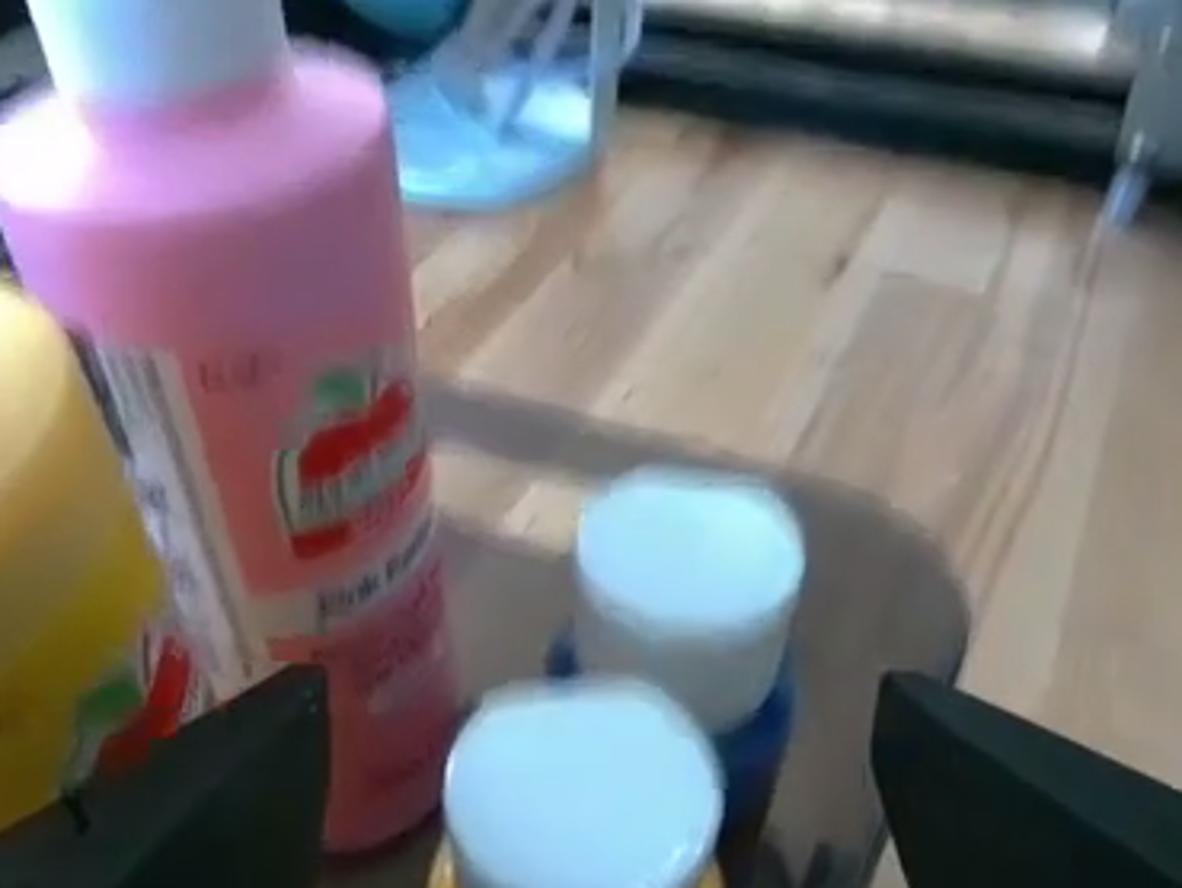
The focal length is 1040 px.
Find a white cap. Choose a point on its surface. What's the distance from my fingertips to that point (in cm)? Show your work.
Where the fingertips would meet: pixel (610, 735), depth ≈ 11.0 cm
White cap: pixel (583, 771), depth ≈ 10.2 cm
Ahead = object depth - fingertip depth = 10.2 - 11.0 = -0.8 cm
Right of the fingertips ≈ -0.3 cm
Down from the fingertips ≈ 0.2 cm
Straight-line distance = √(ahead² + right² + down²) = √((-0.8)² + (-0.3)² + 0.2²) = 0.9 cm
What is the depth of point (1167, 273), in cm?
34.5
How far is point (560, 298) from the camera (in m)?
0.349
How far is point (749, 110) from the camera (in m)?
0.433
